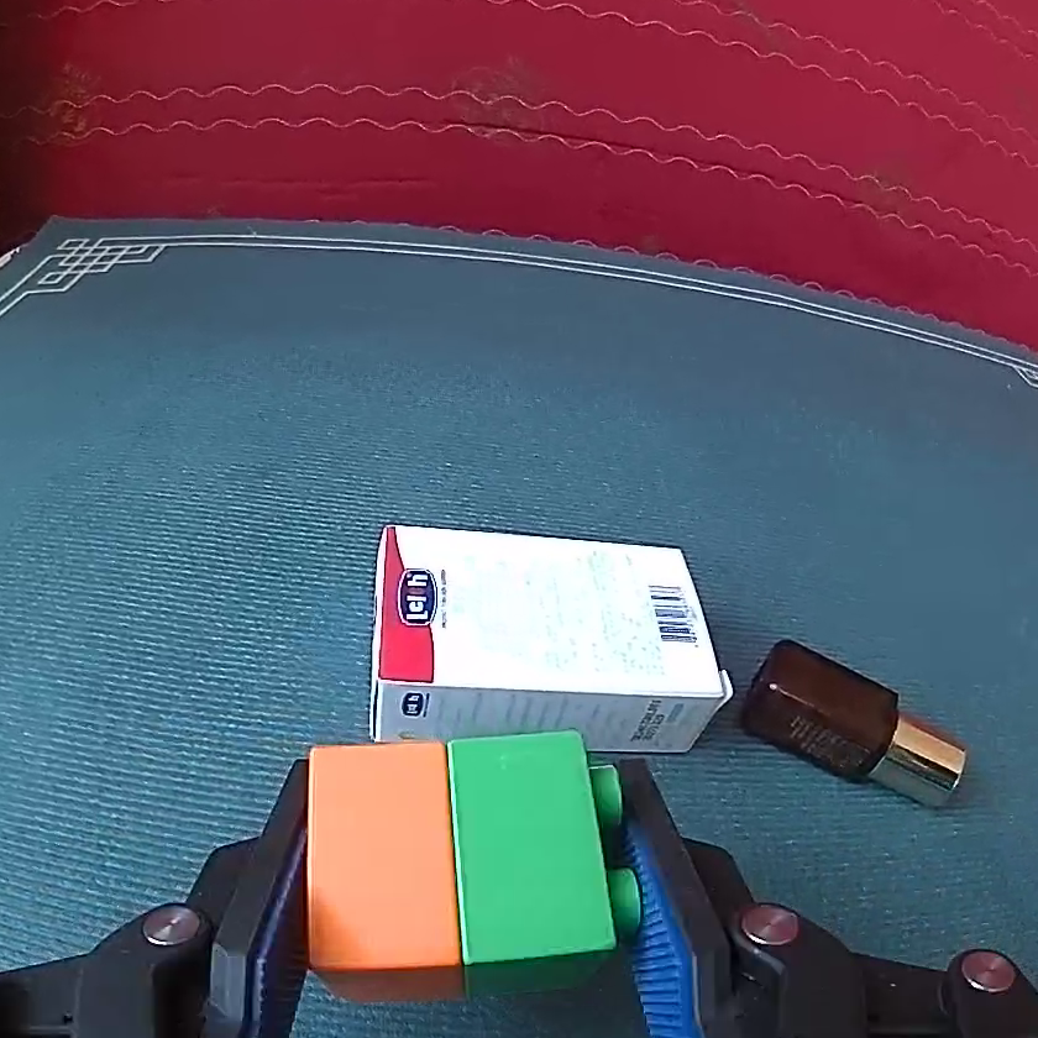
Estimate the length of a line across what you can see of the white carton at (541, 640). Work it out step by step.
Real size ≈ 7.3 cm
Opposite edges: (376, 631), (715, 651)
Size in pixels = √((715 - 376)² + (651 - 631)²) = 340 px
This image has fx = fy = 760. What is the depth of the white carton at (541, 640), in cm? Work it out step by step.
Distance from the camera = focal length · real size / size in pixels = 760 · 7.3 / 340 = 16.3 cm
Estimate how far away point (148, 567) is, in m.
0.194
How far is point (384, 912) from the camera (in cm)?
8.5
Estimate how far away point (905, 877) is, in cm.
14.7
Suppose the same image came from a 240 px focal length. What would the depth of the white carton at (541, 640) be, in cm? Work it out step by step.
Distance from the camera = focal length · real size / size in pixels = 240 · 7.3 / 340 = 5.2 cm
